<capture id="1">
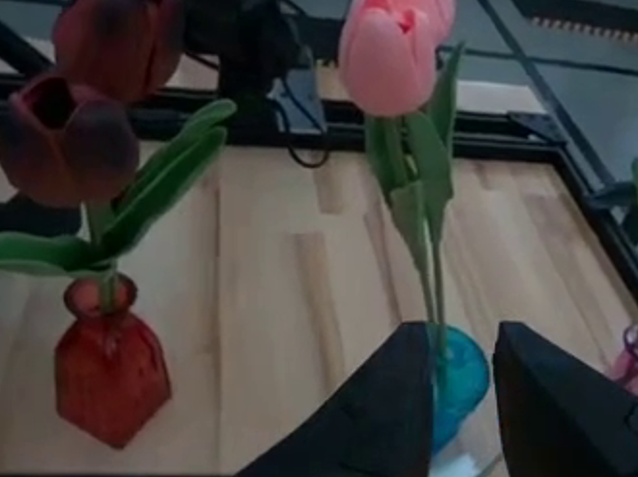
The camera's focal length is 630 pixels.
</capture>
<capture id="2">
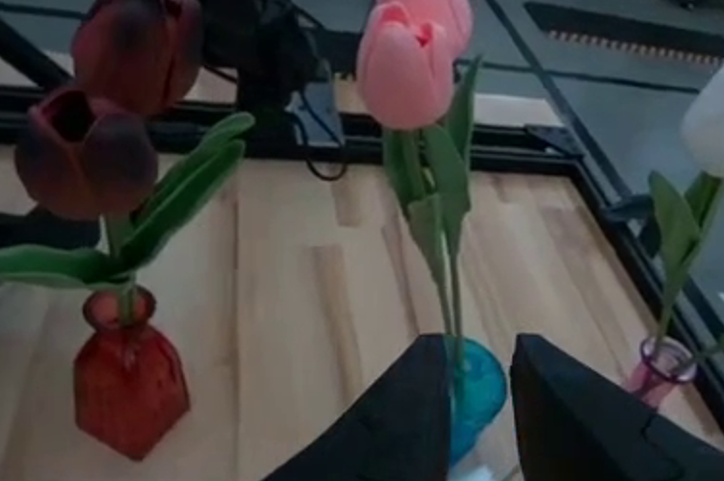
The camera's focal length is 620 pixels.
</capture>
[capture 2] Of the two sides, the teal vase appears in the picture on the right.
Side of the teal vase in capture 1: right.
